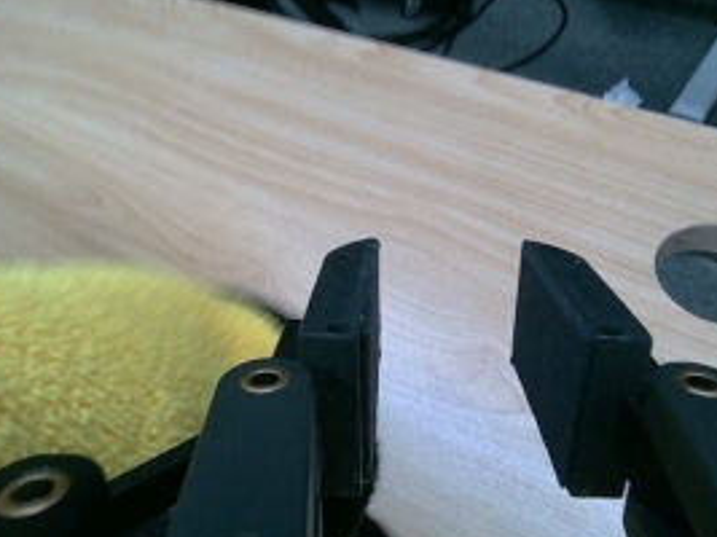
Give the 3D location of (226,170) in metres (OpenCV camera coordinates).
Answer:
(-0.067, -0.050, 0.305)

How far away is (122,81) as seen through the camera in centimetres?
37.2

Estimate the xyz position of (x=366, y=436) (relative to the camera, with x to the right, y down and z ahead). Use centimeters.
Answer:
(0.1, 2.3, 8.1)

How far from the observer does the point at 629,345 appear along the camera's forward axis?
2.70 inches

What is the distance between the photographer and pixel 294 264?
259 millimetres

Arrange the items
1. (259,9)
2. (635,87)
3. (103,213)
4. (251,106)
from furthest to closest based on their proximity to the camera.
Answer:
(259,9)
(635,87)
(251,106)
(103,213)

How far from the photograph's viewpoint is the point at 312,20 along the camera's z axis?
1403 mm

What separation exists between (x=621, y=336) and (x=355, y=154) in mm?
239

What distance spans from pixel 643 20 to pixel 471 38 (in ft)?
1.384

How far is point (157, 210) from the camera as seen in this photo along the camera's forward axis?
0.295m

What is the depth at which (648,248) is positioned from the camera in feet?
0.762

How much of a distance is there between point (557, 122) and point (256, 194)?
0.154 m

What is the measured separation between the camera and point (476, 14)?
4.904 feet

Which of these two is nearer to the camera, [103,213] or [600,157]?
[600,157]

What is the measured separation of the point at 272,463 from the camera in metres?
0.059

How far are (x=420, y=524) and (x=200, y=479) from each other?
145 mm

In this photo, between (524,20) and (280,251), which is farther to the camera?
(524,20)
